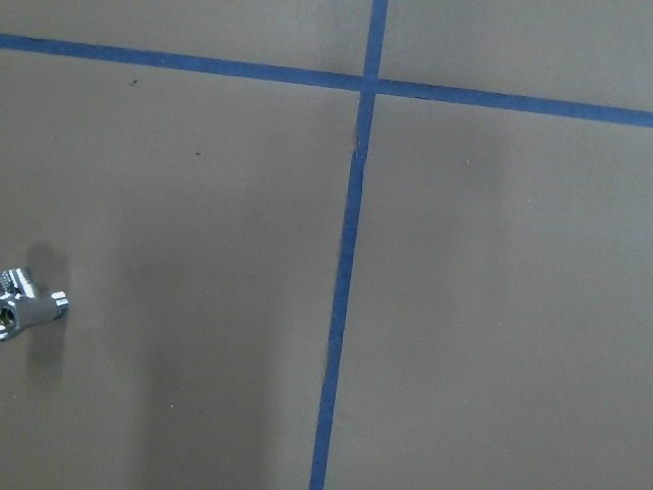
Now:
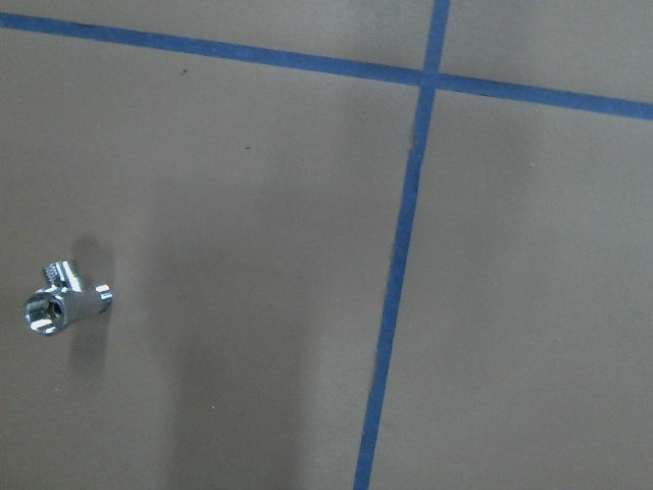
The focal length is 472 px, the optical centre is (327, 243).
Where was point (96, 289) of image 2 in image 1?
[51, 296]
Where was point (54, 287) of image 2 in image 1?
[8, 294]
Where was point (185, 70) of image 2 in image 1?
[135, 80]
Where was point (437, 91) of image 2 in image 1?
[376, 95]
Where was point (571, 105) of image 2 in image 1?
[501, 106]
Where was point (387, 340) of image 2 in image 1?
[338, 333]
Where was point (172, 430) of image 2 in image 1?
[132, 431]
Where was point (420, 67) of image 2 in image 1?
[361, 74]
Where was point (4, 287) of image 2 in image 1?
out of view
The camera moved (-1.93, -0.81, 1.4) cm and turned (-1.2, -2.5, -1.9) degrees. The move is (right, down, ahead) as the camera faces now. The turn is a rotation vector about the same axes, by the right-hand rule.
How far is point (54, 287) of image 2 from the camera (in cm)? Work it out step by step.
Same point in image 1: (8, 294)
Lens distortion: small
Without the rotation = (8, 294) rotated by (1.2, 2.5, 1.9) degrees = (36, 273)
Parallax in x = 36 − 54 = -18 px
Pixels from centre = 36 − 327 = -291 px
Depth = (focal length × move right − pixels from centre × move ahead) ÷ parallax = (472 × (-1.93) − (-291) × 1.4) ÷ (-18) = (-910.96 − (-407.4)) ÷ (-18) = -503.56 ÷ (-18) = 28.0 cm
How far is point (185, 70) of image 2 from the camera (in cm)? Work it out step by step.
Same point in image 1: (135, 80)
Lens distortion: small
Without the rotation = (135, 80) rotated by (1.2, 2.5, 1.9) degrees = (163, 66)
Parallax in x = 163 − 185 = -22 px
Pixels from centre = 163 − 327 = -164 px
Depth = (focal length × move right − pixels from centre × move ahead) ÷ parallax = (472 × (-1.93) − (-164) × 1.4) ÷ (-22) = (-910.96 − (-229.6)) ÷ (-22) = -681.36 ÷ (-22) = 31.0 cm
